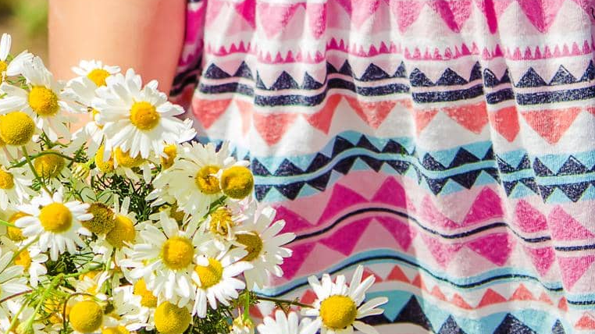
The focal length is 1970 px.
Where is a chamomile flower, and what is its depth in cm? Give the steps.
Position in the image: (138, 117)
Edges: (98, 93), (186, 142)
Size in pixels = √((186 − 98)² + (142 − 93)²) = 101 px
Actual size ≈ 4.0 cm
Depth = focal length × actual size ÷ size in pixels = 1970 × 4.0 ÷ 101 = 78.0 cm
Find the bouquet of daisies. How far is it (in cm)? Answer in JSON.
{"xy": [109, 289], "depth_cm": 79.6}
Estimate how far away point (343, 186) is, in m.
0.959
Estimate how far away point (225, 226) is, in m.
0.791
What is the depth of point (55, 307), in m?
0.793
